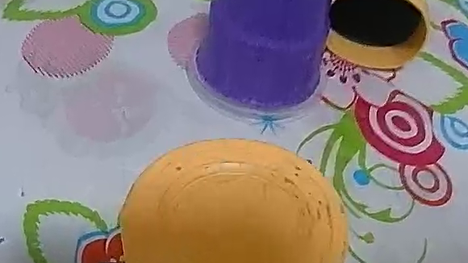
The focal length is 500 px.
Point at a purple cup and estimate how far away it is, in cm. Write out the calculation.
Position in the image: (266, 32)
Endpoints: (212, 2), (327, 35)
Apparent size = √((327 − 212)² + (35 − 2)²) = 120 px
True size ≈ 5.7 cm
Depth = focal length × true size ÷ apparent size = 500 × 5.7 ÷ 120 = 23.8 cm
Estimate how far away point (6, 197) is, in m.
0.20
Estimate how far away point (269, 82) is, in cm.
23.6
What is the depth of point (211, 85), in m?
0.25
